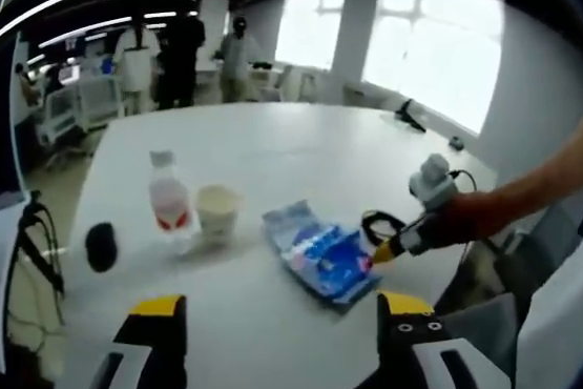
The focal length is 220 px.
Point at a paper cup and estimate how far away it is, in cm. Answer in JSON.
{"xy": [217, 201], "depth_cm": 33.1}
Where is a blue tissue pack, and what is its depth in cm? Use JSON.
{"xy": [323, 252], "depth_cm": 34.9}
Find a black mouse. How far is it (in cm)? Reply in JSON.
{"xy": [101, 243], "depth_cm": 27.8}
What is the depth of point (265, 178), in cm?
54.7
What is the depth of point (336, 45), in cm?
287.8
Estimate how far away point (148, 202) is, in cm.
41.1
